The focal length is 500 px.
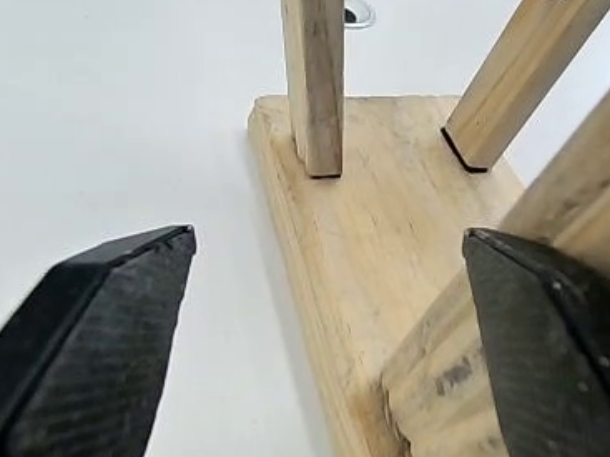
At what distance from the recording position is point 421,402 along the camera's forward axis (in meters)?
0.146

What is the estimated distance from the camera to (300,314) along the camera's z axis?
219 mm

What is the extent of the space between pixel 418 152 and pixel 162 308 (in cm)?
20.7

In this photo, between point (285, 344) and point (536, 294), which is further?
point (285, 344)

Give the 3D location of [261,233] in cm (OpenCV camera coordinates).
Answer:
(-2.1, 0.2, 24.6)

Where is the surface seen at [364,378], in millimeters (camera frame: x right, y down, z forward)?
(22, 54, 183)

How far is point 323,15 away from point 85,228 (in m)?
0.135

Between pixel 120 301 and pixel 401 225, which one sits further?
pixel 401 225

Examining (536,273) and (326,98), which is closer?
(536,273)

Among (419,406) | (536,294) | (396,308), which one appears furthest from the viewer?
(396,308)

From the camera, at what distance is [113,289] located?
7.2cm

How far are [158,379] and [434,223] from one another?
0.581ft

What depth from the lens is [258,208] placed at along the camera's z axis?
0.838 feet

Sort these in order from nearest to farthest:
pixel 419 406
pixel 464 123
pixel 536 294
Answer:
pixel 536 294
pixel 419 406
pixel 464 123

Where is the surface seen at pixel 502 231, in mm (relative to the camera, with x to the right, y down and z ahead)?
(40, 1, 100)

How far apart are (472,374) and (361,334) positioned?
3.06 inches

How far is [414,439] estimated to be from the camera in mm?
161

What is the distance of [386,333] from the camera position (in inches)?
7.73

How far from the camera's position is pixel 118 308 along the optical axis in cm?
7.4

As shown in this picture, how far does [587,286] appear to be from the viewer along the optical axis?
0.217 ft

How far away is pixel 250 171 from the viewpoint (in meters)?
0.270

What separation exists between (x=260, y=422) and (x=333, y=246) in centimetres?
7.6

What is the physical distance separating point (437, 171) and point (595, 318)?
209mm
